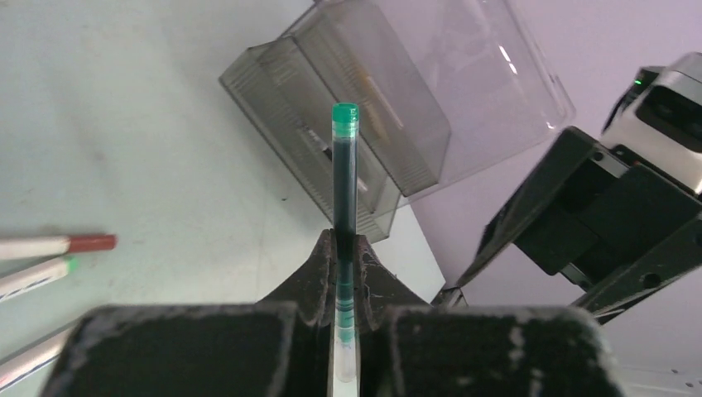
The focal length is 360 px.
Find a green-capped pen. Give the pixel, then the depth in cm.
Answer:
(343, 181), 13.2 cm

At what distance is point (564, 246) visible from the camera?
9.79 inches

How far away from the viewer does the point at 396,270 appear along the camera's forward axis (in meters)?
0.60

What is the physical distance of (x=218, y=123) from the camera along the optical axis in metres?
0.41

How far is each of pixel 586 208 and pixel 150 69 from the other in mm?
409

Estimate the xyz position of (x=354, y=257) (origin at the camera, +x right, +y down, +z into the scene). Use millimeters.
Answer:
(1, 18, 113)

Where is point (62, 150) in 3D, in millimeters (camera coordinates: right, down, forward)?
(-220, -38, 267)

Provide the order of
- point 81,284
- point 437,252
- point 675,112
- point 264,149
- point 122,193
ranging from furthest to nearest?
point 437,252 > point 264,149 > point 122,193 > point 81,284 > point 675,112

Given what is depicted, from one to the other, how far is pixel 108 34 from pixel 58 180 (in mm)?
167

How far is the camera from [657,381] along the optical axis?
0.39m

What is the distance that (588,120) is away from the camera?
24.61 inches

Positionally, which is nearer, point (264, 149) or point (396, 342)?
point (396, 342)

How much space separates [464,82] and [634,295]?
0.39 meters

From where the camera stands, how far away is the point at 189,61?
0.41 meters

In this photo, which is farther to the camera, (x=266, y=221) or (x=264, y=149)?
(x=264, y=149)

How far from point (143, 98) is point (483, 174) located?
613 millimetres

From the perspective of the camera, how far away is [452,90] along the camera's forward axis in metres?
0.53

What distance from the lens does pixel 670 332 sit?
0.61 metres
